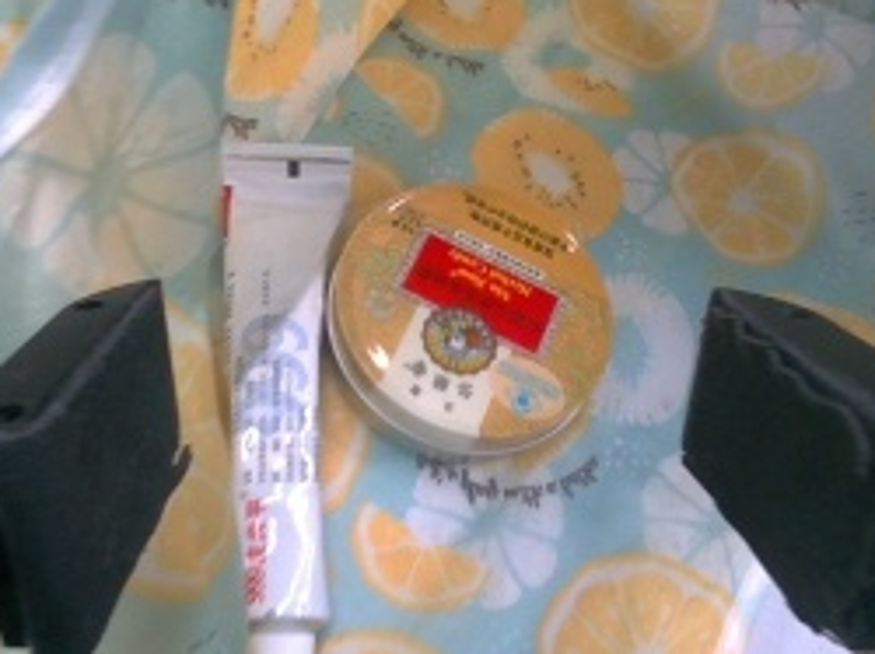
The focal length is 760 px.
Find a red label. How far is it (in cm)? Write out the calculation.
Location: (456, 278)
Opposite edges: (413, 259), (548, 324)
Apparent span = √((548 − 413)² + (324 − 259)²) = 150 px
Actual span ≈ 3.7 cm
Distance = focal length × actual span ÷ apparent span = 760 × 3.7 ÷ 150 = 18.7 cm
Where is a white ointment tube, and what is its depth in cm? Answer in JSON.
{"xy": [285, 180], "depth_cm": 19.9}
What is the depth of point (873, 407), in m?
0.08
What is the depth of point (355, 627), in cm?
17.2
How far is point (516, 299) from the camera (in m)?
0.19
